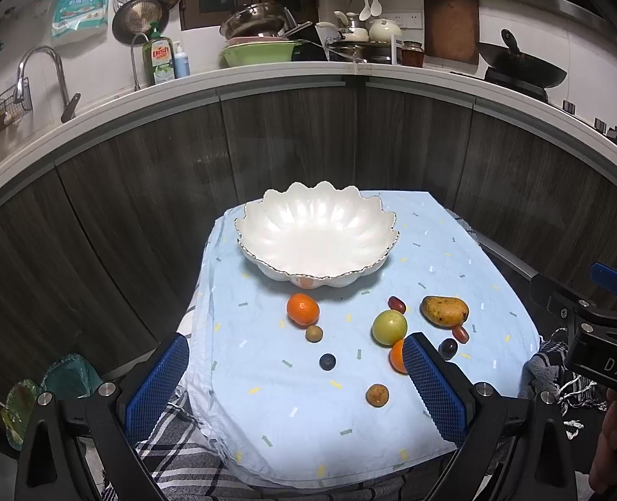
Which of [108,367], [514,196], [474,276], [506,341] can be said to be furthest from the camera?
[108,367]

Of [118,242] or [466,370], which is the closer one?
[466,370]

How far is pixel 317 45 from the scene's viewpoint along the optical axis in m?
0.947

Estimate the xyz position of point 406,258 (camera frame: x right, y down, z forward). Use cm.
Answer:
(18.4, 1.4, 46.6)

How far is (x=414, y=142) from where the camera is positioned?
0.651m

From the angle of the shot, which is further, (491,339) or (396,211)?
(396,211)

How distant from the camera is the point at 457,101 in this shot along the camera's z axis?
0.482 metres

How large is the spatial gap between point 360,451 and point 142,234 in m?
0.616

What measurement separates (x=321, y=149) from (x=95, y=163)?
24.41 inches

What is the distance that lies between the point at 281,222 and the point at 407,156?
439 millimetres

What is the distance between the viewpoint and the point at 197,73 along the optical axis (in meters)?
0.816

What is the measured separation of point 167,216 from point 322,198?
1.210ft

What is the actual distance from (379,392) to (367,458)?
0.081 metres

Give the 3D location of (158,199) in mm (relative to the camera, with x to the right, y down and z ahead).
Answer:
(-345, -122, 527)

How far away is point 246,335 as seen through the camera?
34.8 centimetres

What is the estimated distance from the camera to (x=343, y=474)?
201mm

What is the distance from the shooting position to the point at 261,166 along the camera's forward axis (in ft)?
2.175

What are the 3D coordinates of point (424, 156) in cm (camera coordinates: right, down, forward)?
(32.3, -26.1, 64.6)

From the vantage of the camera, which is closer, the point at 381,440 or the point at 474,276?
the point at 381,440

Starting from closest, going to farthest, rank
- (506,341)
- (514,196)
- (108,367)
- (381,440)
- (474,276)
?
(381,440)
(506,341)
(474,276)
(514,196)
(108,367)

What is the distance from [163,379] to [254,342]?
0.903ft

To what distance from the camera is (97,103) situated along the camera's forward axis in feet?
1.921

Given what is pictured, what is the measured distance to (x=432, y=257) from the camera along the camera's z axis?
464 millimetres
